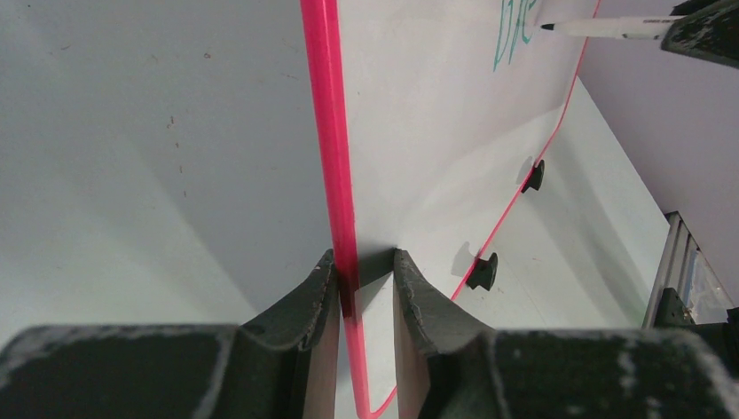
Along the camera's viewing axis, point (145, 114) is 21.8 cm out.
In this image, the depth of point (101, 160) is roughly 19.8 cm.
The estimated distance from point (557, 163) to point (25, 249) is 50.4 cm.
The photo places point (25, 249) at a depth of 17.0 cm.
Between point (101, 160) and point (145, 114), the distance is 3.7 cm.
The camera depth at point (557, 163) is 47.9 cm.
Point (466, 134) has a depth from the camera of 16.8 cm.
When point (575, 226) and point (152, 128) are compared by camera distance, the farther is point (575, 226).
